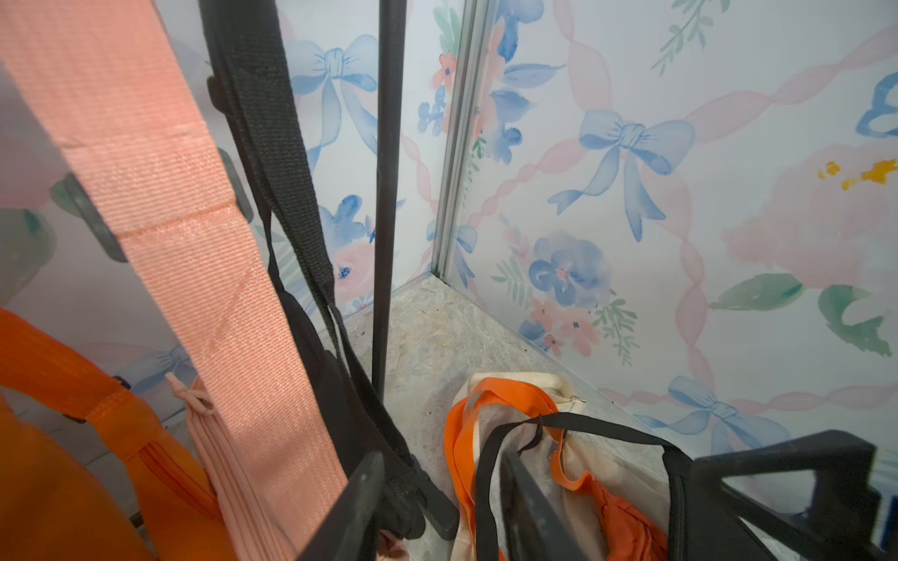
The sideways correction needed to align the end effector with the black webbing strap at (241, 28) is 7.4 cm to the left.
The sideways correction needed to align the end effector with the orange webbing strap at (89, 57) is 9.9 cm to the left.
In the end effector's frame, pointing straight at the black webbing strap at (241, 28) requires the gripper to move up.
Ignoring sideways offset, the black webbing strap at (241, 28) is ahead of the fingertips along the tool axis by 8.2 cm.
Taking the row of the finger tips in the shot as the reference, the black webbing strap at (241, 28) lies above it.
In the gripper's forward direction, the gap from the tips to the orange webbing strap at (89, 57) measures 4.3 cm.
